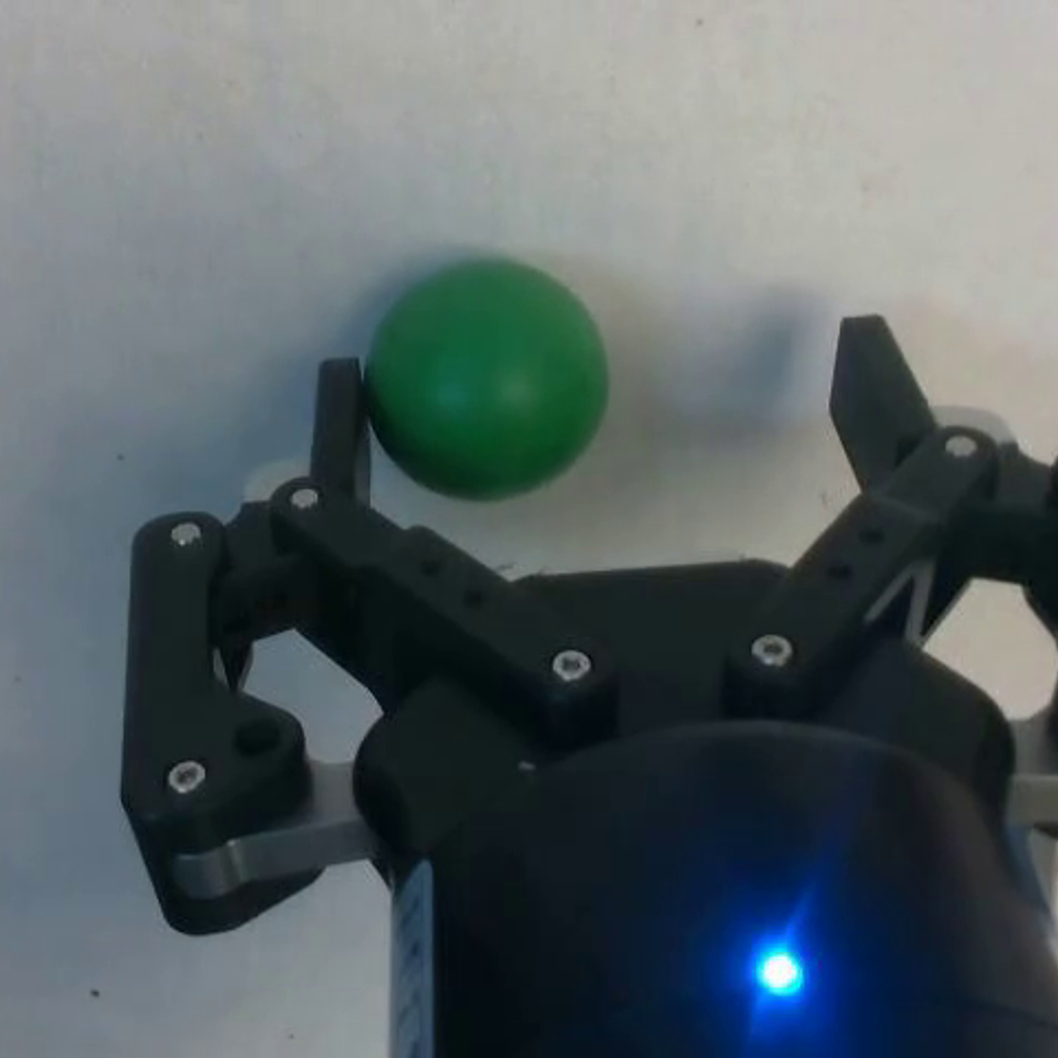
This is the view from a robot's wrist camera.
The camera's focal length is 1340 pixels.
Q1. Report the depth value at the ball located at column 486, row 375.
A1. Somewhere near 22.1cm.

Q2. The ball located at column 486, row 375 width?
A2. Around 4.2cm, I'd say.

